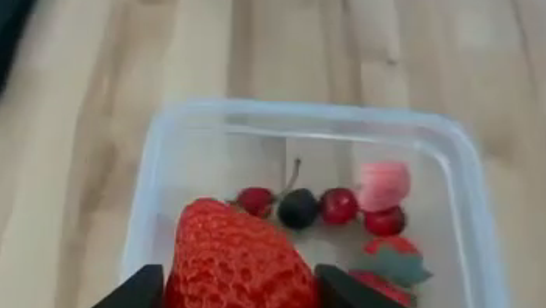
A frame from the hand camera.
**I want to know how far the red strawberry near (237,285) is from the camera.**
3.7 inches

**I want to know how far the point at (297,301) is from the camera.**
3.7 inches

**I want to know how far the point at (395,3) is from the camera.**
17.1 inches

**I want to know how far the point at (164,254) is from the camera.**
11.4 inches

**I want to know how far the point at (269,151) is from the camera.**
13.4 inches

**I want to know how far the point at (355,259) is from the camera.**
11.6 inches

